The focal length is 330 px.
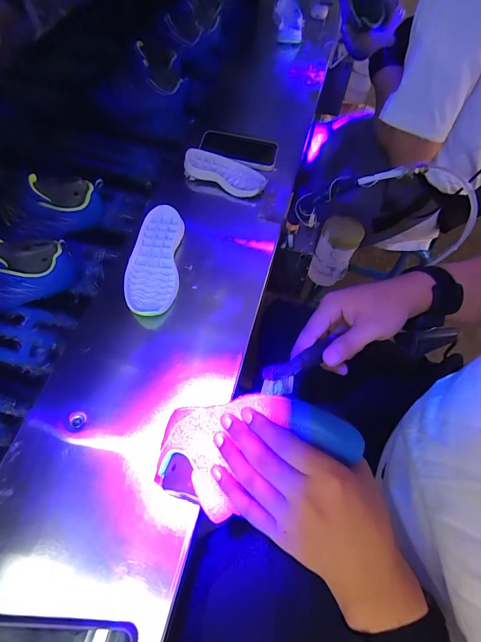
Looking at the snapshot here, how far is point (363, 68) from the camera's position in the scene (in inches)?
38.50

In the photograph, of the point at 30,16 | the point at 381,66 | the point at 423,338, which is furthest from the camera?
the point at 30,16

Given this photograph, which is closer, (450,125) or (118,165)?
(450,125)

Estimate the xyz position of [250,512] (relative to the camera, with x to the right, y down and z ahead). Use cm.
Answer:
(0.8, 15.3, 26.4)

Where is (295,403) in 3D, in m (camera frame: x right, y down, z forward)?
(0.048, 0.071, 0.283)

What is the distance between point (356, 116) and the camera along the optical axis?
93.4 cm

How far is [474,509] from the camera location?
0.825ft

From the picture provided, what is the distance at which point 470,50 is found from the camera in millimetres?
466

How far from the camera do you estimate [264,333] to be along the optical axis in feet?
2.274

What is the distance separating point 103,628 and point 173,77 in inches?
37.42

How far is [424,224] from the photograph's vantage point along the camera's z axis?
765mm

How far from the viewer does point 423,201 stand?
2.325ft

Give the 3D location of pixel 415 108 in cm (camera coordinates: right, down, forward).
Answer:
(28.5, -34.6, 53.5)

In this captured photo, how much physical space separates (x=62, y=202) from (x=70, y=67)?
0.650m

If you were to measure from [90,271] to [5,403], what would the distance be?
0.235 m

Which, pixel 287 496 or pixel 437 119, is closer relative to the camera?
pixel 287 496

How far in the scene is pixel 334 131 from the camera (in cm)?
98.0

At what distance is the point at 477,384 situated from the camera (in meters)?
0.286

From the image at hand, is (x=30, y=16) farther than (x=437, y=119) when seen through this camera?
Yes

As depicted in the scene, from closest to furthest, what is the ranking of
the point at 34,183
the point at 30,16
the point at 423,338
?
1. the point at 423,338
2. the point at 34,183
3. the point at 30,16

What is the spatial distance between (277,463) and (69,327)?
1.333 feet

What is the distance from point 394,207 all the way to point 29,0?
97.7 cm

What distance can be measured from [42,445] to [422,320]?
0.486 meters
